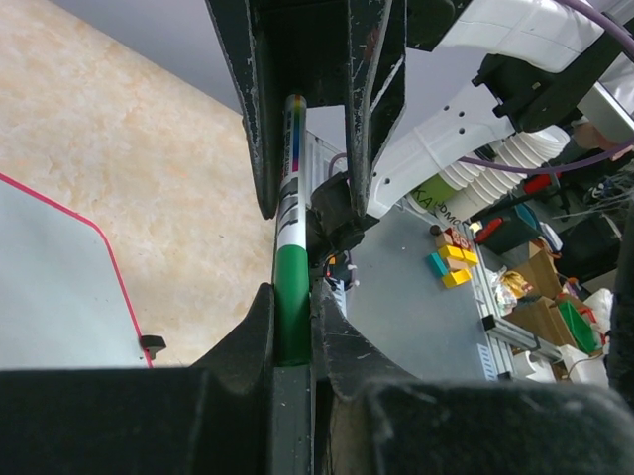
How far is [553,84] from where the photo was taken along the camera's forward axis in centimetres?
43.9

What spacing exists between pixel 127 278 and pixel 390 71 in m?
0.38

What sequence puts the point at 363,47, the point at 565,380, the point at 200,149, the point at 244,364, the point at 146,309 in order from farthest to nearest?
1. the point at 565,380
2. the point at 200,149
3. the point at 146,309
4. the point at 363,47
5. the point at 244,364

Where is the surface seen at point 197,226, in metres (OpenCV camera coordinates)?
(-0.160, -0.015, 0.566)

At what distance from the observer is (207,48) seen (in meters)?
0.72

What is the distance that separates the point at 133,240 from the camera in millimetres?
491

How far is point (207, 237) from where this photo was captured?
0.56 meters

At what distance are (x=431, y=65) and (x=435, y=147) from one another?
0.33m

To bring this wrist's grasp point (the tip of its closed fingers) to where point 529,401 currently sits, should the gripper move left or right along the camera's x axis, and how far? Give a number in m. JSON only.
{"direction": "right", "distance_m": 0.023}

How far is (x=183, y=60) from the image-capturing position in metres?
0.74

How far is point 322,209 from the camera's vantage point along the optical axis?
0.58 m

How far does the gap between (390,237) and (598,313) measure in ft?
8.94

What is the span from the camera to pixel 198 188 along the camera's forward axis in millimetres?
601

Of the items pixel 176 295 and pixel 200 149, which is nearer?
pixel 176 295

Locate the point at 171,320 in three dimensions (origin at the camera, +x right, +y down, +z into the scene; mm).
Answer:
(-163, 92, 470)

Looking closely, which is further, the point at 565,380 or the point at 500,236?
the point at 500,236

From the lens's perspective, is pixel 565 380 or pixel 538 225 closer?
pixel 565 380

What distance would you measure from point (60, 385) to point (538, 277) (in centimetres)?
330.3

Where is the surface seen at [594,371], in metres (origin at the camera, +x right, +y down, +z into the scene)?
(0.611, 0.296, 0.963)

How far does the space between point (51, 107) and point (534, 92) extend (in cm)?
56.0

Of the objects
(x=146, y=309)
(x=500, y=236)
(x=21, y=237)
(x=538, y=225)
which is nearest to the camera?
(x=21, y=237)

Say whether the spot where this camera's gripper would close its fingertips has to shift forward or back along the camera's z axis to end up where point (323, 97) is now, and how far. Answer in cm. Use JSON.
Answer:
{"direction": "forward", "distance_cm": 6.5}

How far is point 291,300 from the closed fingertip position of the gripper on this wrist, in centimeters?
1.7

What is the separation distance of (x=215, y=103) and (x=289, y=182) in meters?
0.63

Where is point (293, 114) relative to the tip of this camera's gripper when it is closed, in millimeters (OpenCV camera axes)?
(-4, -76, 47)

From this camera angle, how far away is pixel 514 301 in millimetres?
2831

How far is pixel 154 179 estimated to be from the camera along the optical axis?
0.56 m
